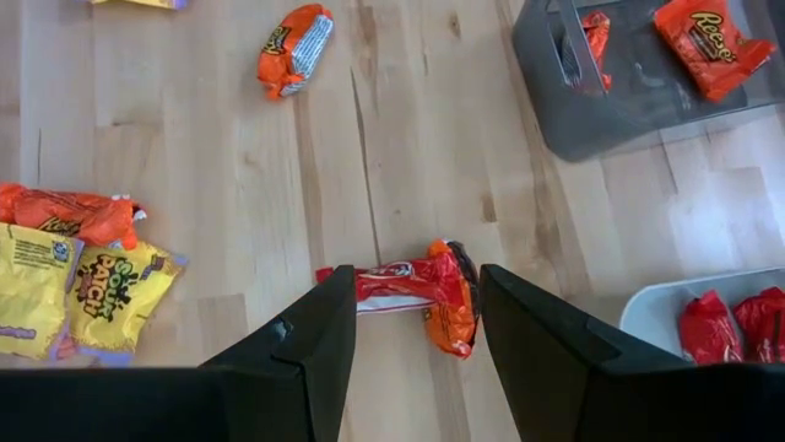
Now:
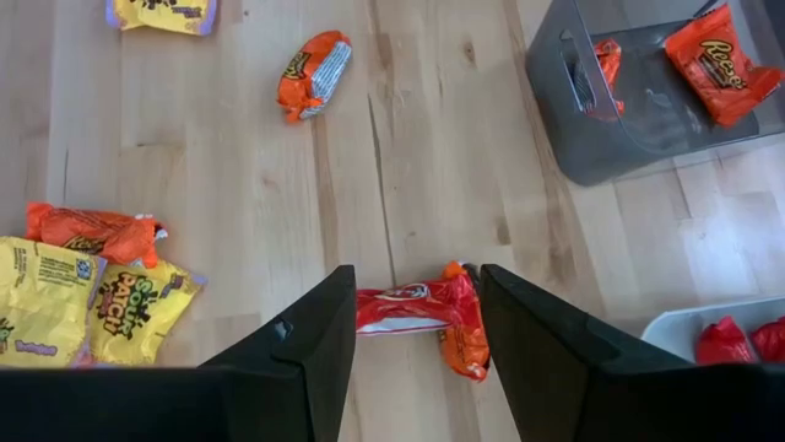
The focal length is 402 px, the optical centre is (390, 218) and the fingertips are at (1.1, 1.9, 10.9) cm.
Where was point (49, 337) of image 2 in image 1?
[28, 320]
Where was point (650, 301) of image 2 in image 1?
[635, 276]
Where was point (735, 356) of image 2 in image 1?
[716, 329]
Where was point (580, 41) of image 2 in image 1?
[567, 13]
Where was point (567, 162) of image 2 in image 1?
[553, 138]
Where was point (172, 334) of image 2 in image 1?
[154, 316]
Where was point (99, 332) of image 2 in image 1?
[80, 314]
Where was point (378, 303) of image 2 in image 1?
[362, 282]
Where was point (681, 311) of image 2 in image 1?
[664, 284]
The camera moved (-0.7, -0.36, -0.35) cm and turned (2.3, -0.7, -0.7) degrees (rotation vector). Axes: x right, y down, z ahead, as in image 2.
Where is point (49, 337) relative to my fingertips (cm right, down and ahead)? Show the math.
Same point in image 1: (28, 320)
Lens distortion: small
With the camera's turn undone = (28, 320) rotated by (-2.3, 0.7, 0.7) degrees = (32, 332)
Disparity in x = 32 - 49 = -17 px
Pixels from centre = 32 - 390 = -358 px
Depth = (focal length * move right - pixels from centre * move ahead) / disparity = (402 * (-0.7) - (-358) * (-0.35)) / (-17) = (-281.4 - 125.3) / (-17) = -406.7 / (-17) = 23.9 cm
Right of the camera ~ -20.6 cm
Down from the camera ~ 7.2 cm
From the fingertips = (right, down, depth) - fingertips = (-20.6, 7.2, 23.9) - (1.1, 1.9, 10.9) = (-21.7, 5.3, 13.0) cm
Between the fingers? no
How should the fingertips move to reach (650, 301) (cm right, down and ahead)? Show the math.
Same point in image 1: (635, 276)
Lens distortion: small
With the camera's turn undone = (635, 276) rotated by (-2.3, 0.7, 0.7) degrees = (643, 296)
Disparity in x = 643 - 650 = -7 px, too small to triangulate
Depth by eye ~ 28.2 cm
Right of the camera ~ 18.5 cm
Down from the camera ~ 5.9 cm
From the fingertips = (right, down, depth) - fingertips = (18.5, 5.9, 28.2) - (1.1, 1.9, 10.9) = (17.4, 4.0, 17.3) cm
Between the fingers? no
